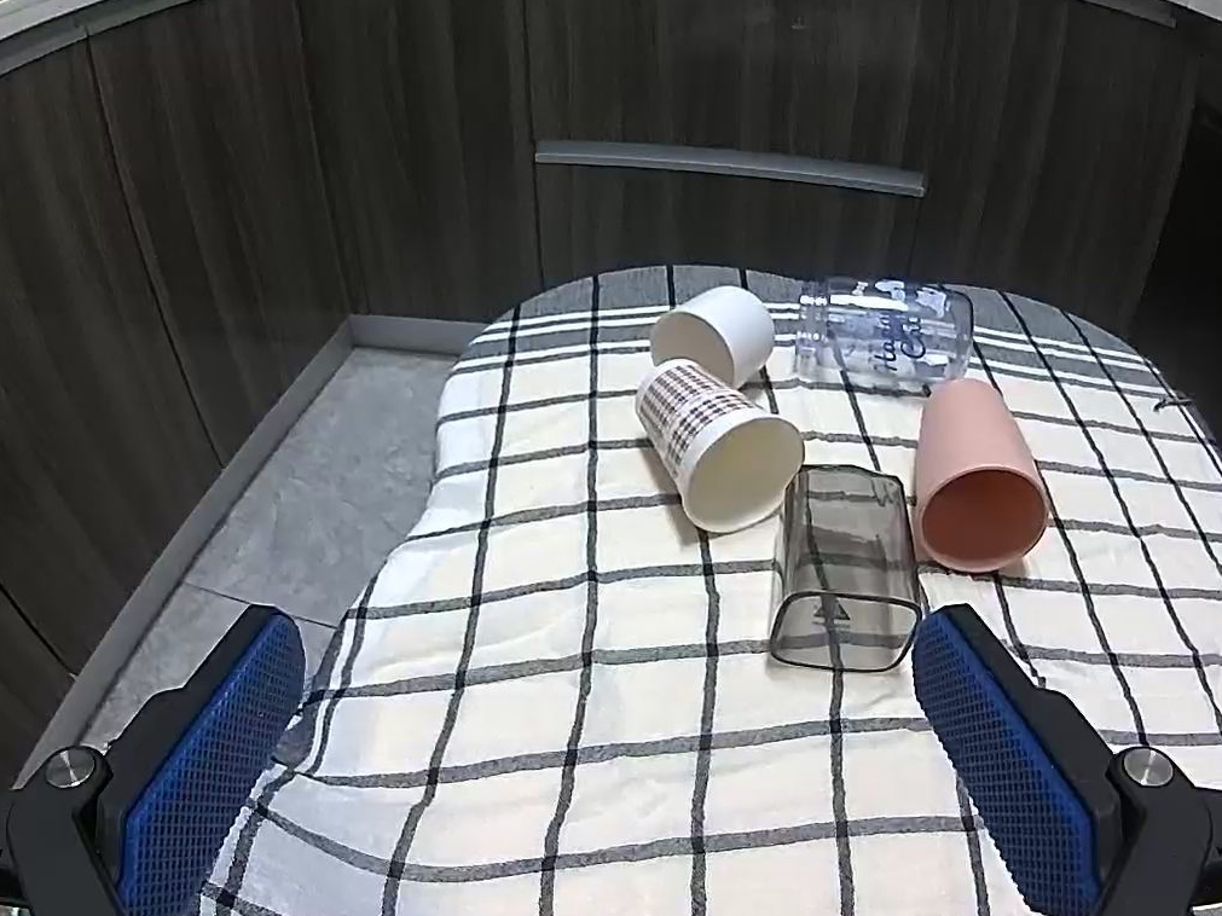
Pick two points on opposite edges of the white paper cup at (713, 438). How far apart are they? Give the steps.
Actual size ≈ 6.1 cm
Endpoints: (679, 492), (741, 395)
Apparent size = √((741 − 679)² + (492 − 395)²) = 115 px
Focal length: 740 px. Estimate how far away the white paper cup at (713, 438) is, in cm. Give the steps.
Distance = focal length × actual size / apparent size = 740 × 6.1 / 115 = 39.3 cm
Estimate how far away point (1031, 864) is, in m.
0.064
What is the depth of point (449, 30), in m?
1.010
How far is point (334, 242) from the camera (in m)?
1.282
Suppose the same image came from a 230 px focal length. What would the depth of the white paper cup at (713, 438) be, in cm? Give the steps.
Distance = focal length × actual size / apparent size = 230 × 6.1 / 115 = 12.2 cm
